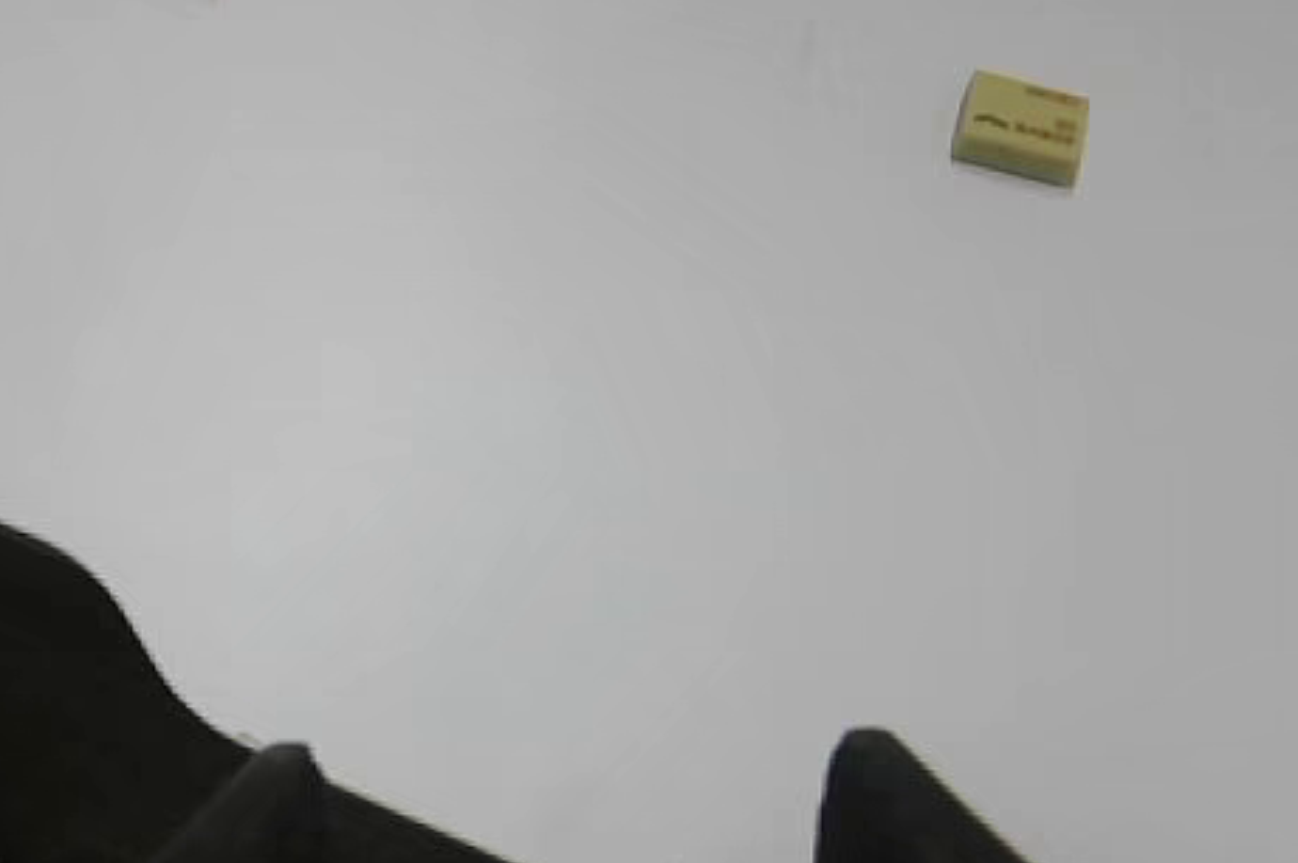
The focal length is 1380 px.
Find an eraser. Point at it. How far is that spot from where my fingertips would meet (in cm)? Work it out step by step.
Where the fingertips would meet: pixel (585, 844), depth ≈ 12.1 cm
Eraser: pixel (1022, 128), depth ≈ 36.2 cm
Forward = object depth − fingertip depth = 36.2 − 12.1 = 24.1 cm
Right of the fingertips ≈ 11.1 cm
Down from the fingertips ≈ -13.6 cm
Distance = √(forward² + right² + down²) = √(24.1² + 11.1² + (-13.6)²) = 29.8 cm
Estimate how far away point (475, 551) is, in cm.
32.8
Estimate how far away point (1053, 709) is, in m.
0.33
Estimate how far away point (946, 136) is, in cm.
37.2
